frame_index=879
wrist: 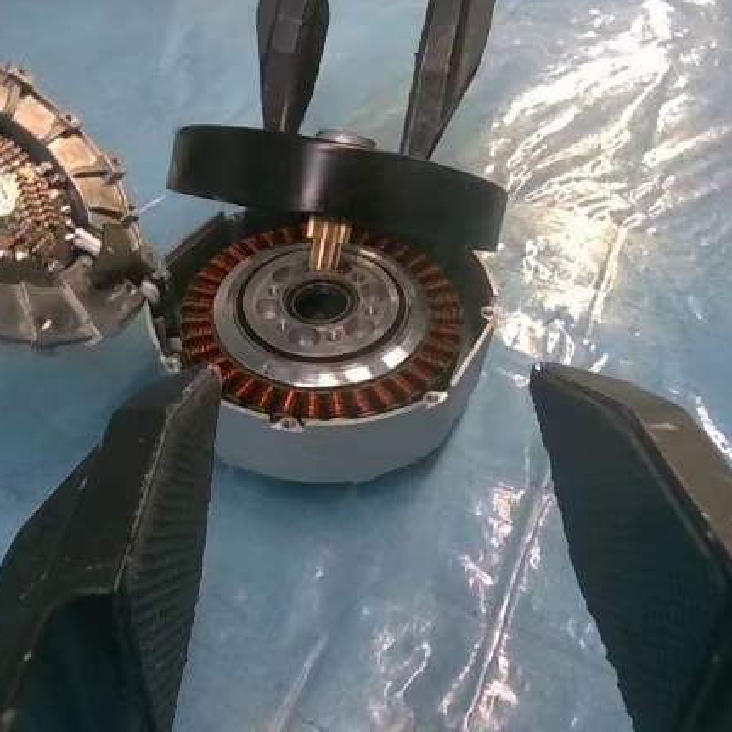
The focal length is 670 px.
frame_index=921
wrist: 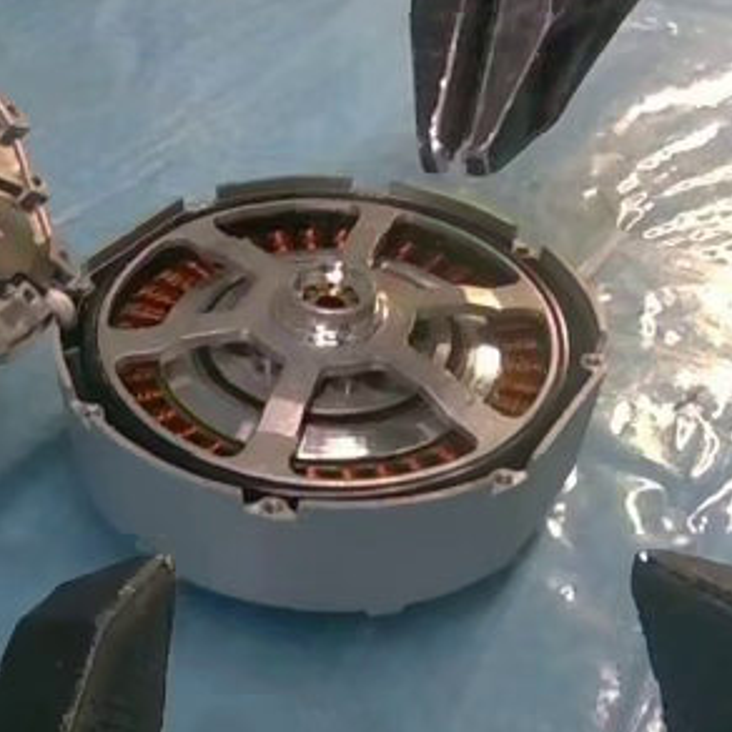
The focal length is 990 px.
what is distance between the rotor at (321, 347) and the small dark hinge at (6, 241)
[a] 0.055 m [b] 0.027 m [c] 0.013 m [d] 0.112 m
a
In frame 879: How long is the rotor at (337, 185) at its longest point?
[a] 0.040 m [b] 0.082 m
b
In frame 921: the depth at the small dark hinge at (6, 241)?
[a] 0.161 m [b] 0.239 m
a
